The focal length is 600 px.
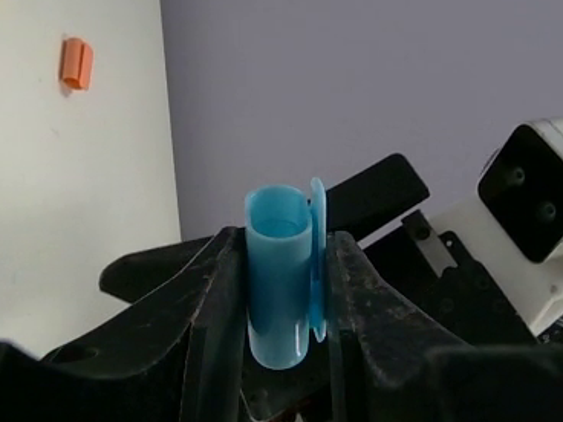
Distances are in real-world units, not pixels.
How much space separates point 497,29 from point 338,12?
0.678ft

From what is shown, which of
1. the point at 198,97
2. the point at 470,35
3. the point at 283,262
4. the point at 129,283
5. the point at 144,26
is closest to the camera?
the point at 283,262

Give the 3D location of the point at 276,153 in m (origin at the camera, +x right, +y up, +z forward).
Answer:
(-0.007, 0.078, 0.808)

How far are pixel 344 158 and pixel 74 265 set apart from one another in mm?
408

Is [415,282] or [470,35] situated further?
[470,35]

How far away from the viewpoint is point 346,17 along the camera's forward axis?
76.9 cm

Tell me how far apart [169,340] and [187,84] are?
759 millimetres

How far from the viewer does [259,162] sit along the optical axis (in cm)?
81.3

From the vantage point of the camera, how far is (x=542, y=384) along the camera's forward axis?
0.109 feet

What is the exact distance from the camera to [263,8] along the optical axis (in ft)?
2.564

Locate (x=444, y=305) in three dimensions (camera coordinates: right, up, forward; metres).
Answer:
(0.059, -0.034, 0.215)

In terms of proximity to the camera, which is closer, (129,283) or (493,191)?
(129,283)

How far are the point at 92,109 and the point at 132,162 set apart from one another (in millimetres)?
96

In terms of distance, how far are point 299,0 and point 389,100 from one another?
177mm

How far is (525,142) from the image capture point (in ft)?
0.718

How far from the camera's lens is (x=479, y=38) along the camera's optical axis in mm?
749

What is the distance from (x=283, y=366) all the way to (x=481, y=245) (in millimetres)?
124

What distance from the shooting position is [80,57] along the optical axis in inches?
19.40

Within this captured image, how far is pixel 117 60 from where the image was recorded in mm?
602

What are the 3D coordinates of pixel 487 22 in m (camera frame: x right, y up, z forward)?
(0.265, 0.243, 0.744)

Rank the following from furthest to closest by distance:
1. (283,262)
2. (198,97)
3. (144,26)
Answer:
1. (198,97)
2. (144,26)
3. (283,262)

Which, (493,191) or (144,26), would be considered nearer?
(493,191)

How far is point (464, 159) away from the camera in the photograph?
2.543 ft
